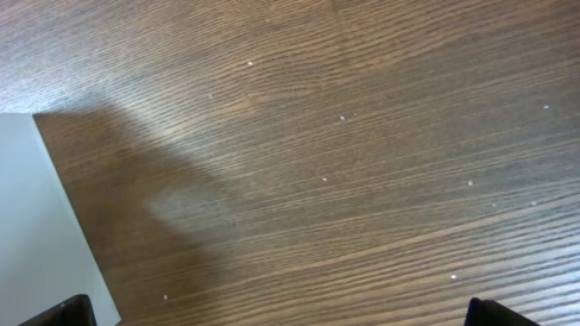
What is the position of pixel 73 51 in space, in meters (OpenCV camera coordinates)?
(-0.168, -0.086, 0.299)

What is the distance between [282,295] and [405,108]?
16.5cm

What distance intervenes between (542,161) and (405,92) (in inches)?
3.97

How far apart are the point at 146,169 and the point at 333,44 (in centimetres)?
16.8

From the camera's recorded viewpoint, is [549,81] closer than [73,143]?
Yes

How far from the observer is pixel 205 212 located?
0.968 ft

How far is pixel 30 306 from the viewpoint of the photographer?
0.244 metres

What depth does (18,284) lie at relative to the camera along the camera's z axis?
0.242 metres

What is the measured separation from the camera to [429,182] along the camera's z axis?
26.7 centimetres

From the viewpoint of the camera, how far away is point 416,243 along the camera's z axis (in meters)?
0.273

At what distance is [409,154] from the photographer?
26.7 centimetres

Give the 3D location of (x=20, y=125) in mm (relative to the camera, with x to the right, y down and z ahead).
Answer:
(-208, -29, 296)

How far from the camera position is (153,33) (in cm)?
28.7

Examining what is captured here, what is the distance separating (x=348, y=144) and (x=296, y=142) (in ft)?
0.122

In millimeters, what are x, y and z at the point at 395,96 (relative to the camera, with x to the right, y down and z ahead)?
(72, -45, 265)

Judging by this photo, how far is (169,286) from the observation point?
0.306 metres

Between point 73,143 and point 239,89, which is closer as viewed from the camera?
point 239,89

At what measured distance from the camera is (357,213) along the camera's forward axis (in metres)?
0.277

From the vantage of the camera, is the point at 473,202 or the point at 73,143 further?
the point at 73,143

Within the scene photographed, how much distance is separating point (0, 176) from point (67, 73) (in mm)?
92

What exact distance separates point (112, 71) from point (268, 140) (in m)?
0.132
